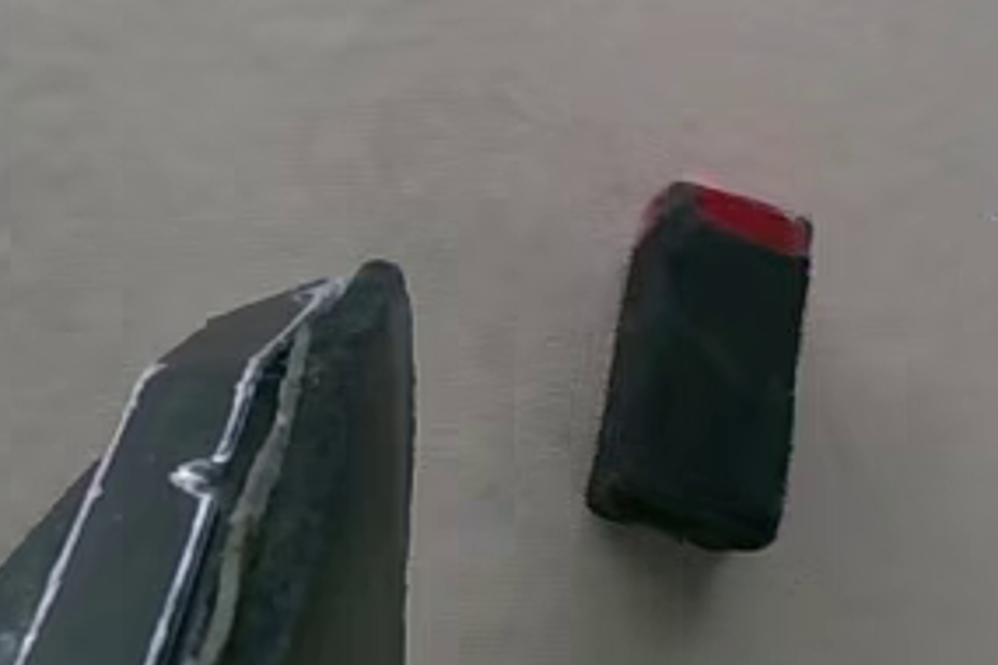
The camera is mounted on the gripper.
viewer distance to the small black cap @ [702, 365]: 12 cm.
